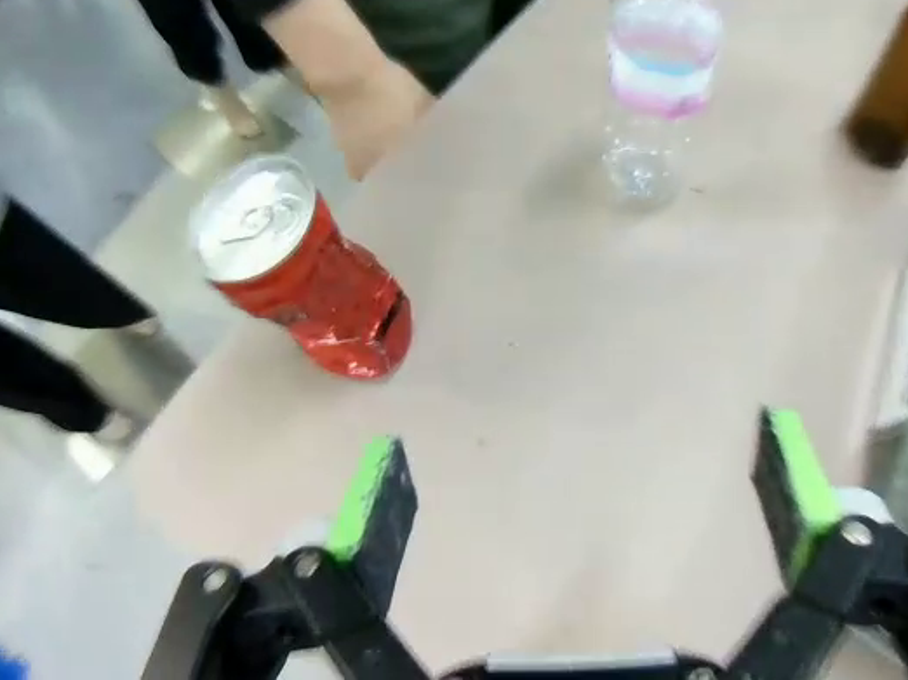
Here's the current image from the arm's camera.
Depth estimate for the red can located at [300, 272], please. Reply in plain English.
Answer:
Along the camera's viewing axis, the red can located at [300, 272] is 20.6 cm out.
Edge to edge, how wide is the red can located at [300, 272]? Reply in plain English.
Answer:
The span of the red can located at [300, 272] from edge to edge is 4.4 cm.
